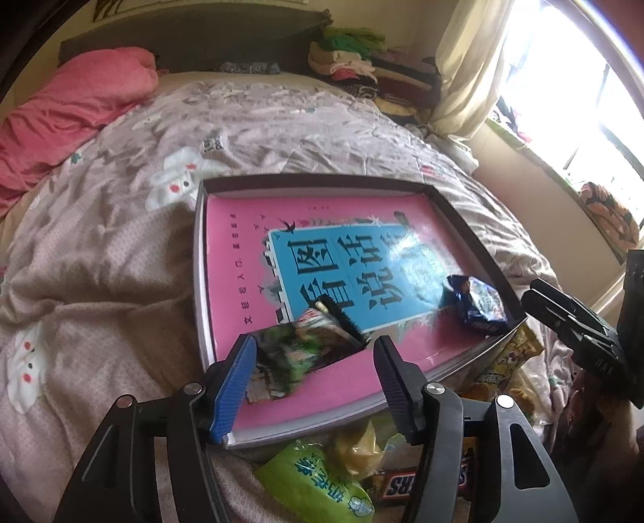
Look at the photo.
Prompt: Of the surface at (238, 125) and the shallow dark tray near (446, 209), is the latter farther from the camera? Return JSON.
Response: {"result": false}

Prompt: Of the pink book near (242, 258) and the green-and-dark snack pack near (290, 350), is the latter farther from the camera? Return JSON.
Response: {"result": false}

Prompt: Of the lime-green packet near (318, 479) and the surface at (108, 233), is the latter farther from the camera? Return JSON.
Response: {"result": true}

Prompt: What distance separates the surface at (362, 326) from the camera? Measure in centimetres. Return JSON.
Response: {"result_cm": 18.8}

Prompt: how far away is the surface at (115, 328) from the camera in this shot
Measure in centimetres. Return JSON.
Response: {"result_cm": 13.8}

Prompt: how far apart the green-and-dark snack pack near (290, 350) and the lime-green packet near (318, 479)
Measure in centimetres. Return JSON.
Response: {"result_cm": 7.9}

